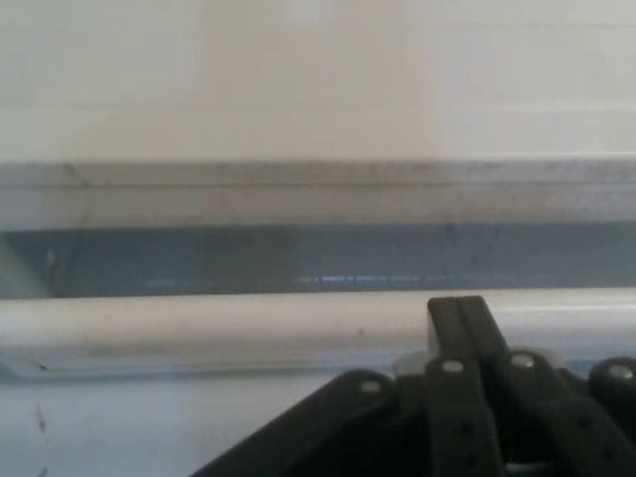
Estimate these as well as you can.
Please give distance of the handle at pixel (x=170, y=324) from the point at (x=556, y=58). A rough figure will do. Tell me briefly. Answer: Around 16 cm, point to point.
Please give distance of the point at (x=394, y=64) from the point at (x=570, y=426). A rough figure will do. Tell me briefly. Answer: Around 17 cm, point to point.
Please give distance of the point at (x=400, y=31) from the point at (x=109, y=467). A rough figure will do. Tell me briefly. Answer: Around 36 cm, point to point.
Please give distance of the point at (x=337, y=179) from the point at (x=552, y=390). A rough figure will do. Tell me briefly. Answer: Around 14 cm, point to point.
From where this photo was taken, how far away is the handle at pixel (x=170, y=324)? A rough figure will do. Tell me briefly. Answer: Roughly 24 cm from the viewpoint.
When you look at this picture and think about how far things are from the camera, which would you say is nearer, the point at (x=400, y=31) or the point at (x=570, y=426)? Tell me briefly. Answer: The point at (x=570, y=426).
